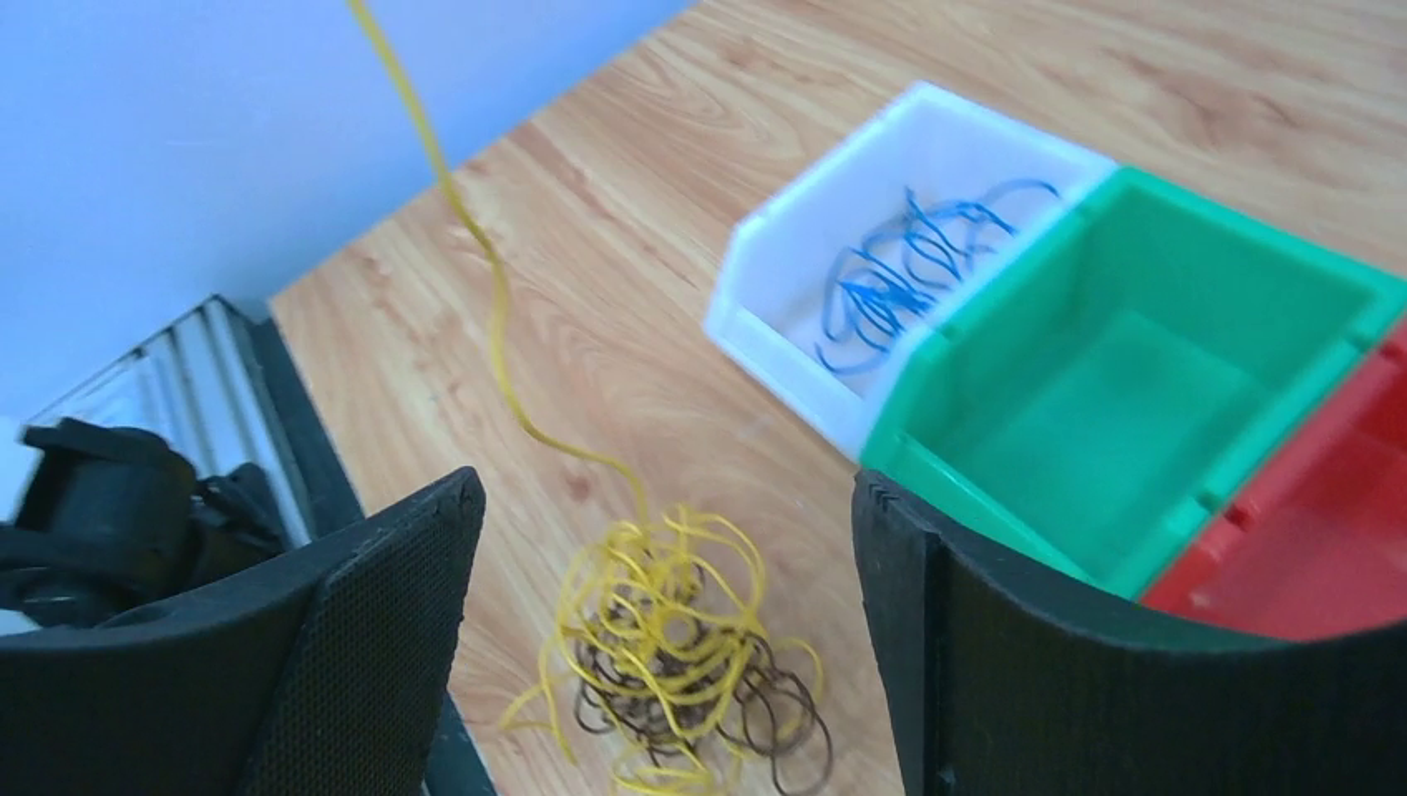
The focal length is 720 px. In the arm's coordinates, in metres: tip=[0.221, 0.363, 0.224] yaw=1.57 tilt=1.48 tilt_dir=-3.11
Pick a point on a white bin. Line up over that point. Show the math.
White bin: at (780, 249)
Spot straight below the gripper: (802, 699)
Gap right in the picture ≈ 0.013 m (as if seen from straight overhead; perspective puts the point's pixel left of the landing spot)
Gap up in the picture ≈ 0.218 m
Picture right, in the arm's axes = (cos(yaw), sin(yaw)) = (cos(1.57), sin(1.57)) = (0.001, 1.000)
Picture up, in the arm's axes = (-sin(yaw), cos(yaw)) = (-1.000, 0.001)
Move = gap right × picture right + gap up × picture up = 0.013 × (0.001, 1.000) + 0.218 × (-1.000, 0.001) = (-0.218, 0.013) m
Goal = tip + move = (0.221, 0.363) + (-0.218, 0.013) = (0.003, 0.376) m
Length of the move = √((-0.218)² + 0.013²) = 0.218 m
Lined up already (within 0.02 m)? 0.218 ≥ 0.02, so no
